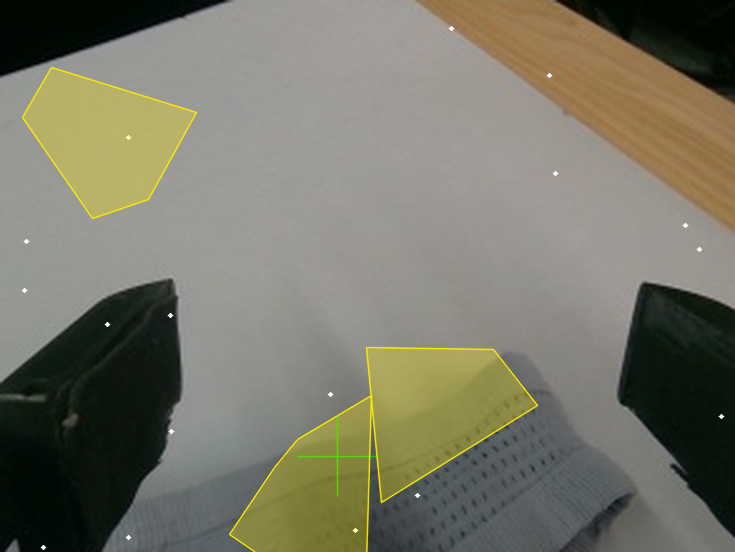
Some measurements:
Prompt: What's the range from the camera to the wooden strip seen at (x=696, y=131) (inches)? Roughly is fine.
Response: In camera coordinates, the wooden strip seen at (x=696, y=131) has a depth of 11 in.

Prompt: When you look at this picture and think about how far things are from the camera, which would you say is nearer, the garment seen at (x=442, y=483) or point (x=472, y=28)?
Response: Between the garment seen at (x=442, y=483) and point (x=472, y=28), the one that comes first in depth is the garment seen at (x=442, y=483).

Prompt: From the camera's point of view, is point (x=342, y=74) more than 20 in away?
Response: No

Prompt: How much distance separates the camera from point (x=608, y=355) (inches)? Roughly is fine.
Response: Point (x=608, y=355) lies at roughly 7 in from the camera.

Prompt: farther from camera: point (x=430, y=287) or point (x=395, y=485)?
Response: Depth comparison of point (x=430, y=287) and point (x=395, y=485): the farther is point (x=430, y=287).

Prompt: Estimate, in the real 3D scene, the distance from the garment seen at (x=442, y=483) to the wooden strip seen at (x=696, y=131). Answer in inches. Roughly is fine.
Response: The Euclidean distance from the garment seen at (x=442, y=483) to the wooden strip seen at (x=696, y=131) measures 9 in.

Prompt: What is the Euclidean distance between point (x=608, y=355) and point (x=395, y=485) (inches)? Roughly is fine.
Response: A straight line from point (x=608, y=355) to point (x=395, y=485) would be 4 in long.

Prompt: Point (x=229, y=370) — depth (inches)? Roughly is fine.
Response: In this image, the depth of point (x=229, y=370) is roughly 7 in.

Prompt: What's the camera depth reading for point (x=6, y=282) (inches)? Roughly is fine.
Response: From the viewpoint of this photo, point (x=6, y=282) is 8 in away.

